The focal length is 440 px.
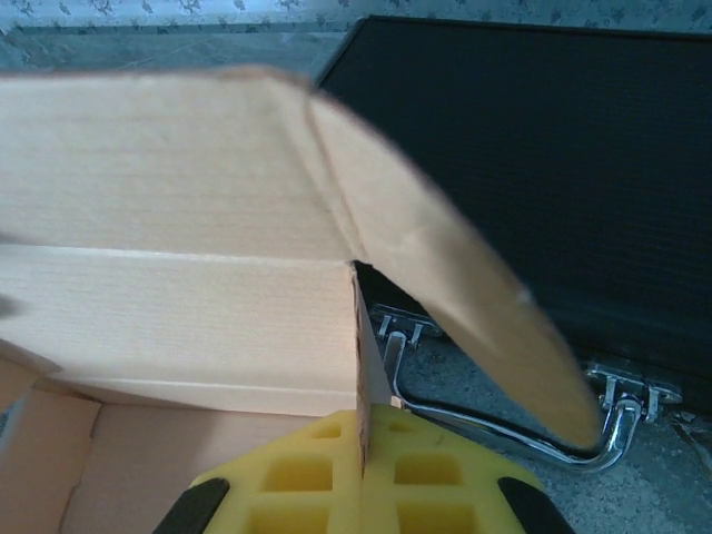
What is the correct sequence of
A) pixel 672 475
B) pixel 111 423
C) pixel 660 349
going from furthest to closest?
1. pixel 111 423
2. pixel 672 475
3. pixel 660 349

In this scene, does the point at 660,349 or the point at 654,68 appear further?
the point at 654,68

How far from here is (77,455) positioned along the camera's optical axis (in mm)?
197

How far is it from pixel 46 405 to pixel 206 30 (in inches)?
17.24

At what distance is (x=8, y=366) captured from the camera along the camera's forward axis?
160 mm

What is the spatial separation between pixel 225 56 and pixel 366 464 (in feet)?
1.495

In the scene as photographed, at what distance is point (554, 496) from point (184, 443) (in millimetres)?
164

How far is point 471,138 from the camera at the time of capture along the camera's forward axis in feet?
0.704

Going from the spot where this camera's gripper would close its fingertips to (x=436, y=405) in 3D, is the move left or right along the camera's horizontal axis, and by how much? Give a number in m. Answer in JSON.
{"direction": "right", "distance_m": 0.035}

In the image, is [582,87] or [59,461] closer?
[59,461]

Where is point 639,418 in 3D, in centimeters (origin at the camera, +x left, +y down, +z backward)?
(-10.8, 5.8, -16.5)

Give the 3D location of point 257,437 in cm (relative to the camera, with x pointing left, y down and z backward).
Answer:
(4.6, 7.8, -19.8)

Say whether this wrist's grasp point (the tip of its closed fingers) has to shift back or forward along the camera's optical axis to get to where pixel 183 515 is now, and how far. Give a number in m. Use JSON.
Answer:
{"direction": "back", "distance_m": 0.038}

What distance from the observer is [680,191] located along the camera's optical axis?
0.179 m

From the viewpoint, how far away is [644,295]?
156mm

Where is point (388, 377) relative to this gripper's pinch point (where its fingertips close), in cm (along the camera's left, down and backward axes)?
(-1.3, 1.5, -10.5)

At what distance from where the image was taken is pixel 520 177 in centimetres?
19.6

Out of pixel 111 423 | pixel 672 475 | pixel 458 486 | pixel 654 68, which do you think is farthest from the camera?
pixel 654 68

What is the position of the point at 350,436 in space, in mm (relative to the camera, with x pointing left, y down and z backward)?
(1, 30, -78)

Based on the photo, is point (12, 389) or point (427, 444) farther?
point (12, 389)

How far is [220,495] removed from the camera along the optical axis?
6.0 cm

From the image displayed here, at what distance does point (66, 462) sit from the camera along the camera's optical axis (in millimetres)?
191

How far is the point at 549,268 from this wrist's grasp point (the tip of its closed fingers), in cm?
11.0

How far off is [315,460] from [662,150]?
0.679 feet

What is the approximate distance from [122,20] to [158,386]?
50.9cm

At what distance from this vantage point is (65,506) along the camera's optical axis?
190mm

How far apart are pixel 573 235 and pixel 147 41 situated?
0.495 metres
